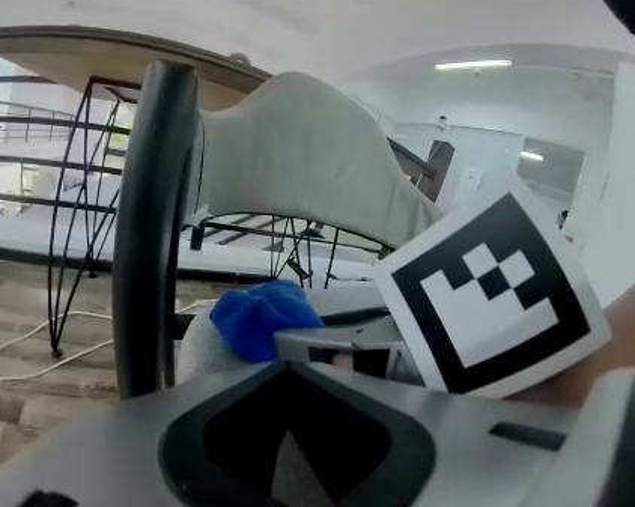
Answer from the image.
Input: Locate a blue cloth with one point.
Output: (x=264, y=319)
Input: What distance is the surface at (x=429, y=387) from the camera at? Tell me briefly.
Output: About 0.073 m from the camera.
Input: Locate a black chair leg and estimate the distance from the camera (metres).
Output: (x=158, y=232), 0.070 m
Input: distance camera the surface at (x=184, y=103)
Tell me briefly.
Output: I'd say 0.064 m.
